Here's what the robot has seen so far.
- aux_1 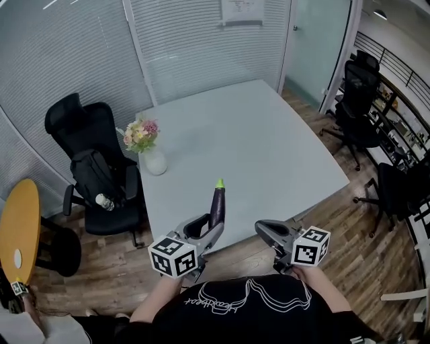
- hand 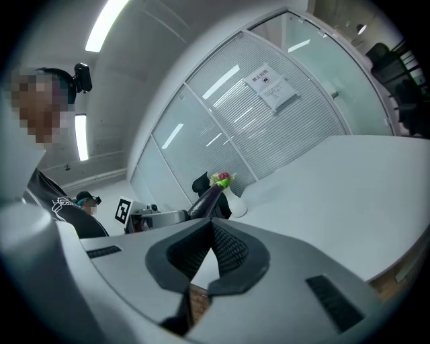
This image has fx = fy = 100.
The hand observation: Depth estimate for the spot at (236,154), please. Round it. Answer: 113 centimetres.
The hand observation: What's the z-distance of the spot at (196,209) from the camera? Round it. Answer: 20 centimetres.
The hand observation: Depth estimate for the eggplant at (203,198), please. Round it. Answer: 21 centimetres.
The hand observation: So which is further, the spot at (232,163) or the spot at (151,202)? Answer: The spot at (151,202).
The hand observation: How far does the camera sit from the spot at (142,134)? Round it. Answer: 187 centimetres.
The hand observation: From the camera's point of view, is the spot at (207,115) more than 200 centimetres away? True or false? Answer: False.
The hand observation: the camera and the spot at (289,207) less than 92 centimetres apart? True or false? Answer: True.
